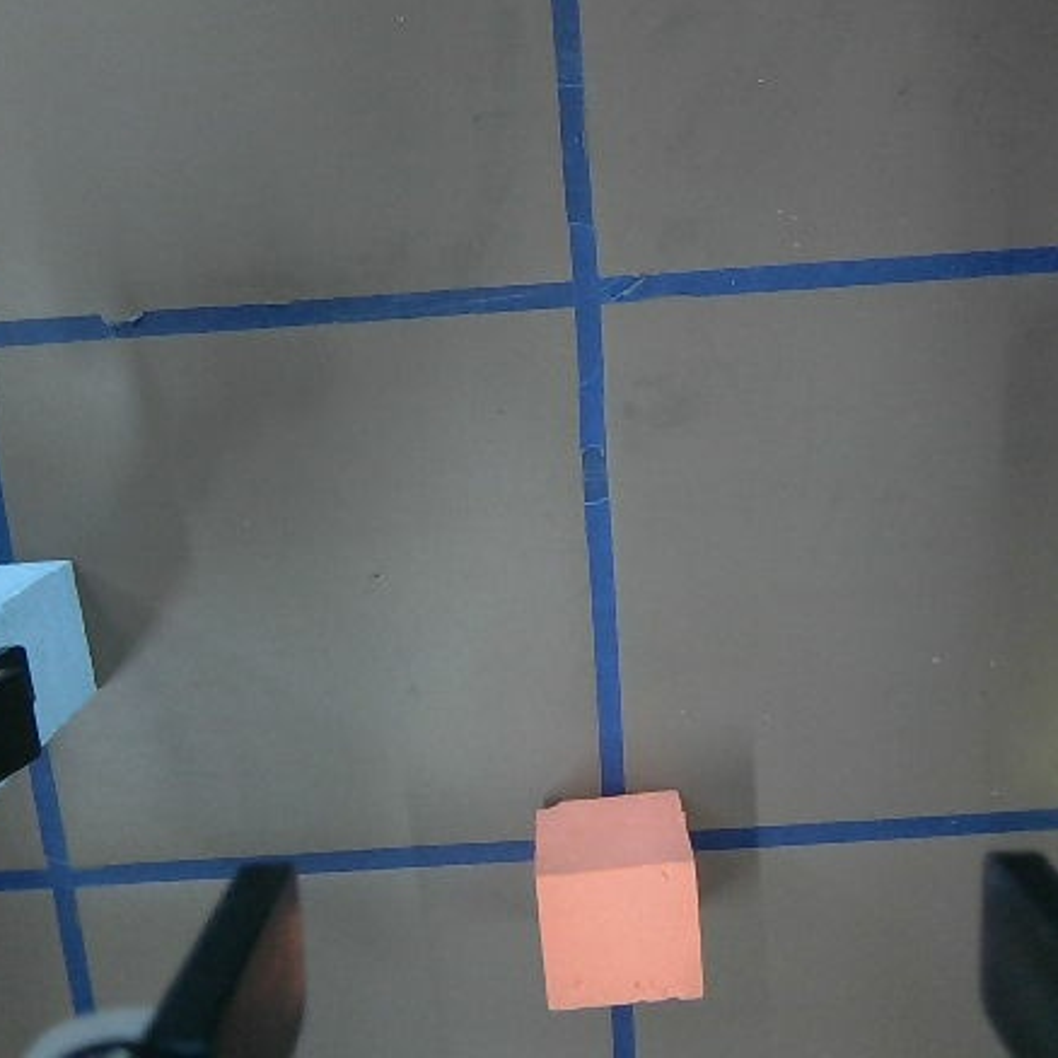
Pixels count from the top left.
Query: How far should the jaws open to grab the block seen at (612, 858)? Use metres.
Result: 0.060
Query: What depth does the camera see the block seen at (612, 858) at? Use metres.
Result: 0.433
